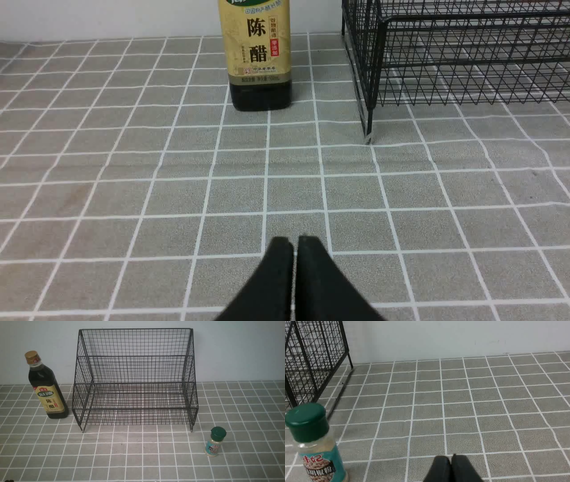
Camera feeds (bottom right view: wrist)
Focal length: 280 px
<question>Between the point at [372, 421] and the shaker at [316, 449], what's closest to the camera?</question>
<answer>the shaker at [316, 449]</answer>
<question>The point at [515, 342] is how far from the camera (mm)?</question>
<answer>about 552 millimetres</answer>
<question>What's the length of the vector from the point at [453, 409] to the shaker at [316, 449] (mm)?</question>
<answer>about 210 millimetres</answer>
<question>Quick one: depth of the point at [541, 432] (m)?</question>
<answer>about 0.357 metres</answer>
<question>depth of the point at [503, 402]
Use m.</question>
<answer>about 0.423 metres</answer>
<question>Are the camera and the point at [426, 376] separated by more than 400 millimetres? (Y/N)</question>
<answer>Y</answer>
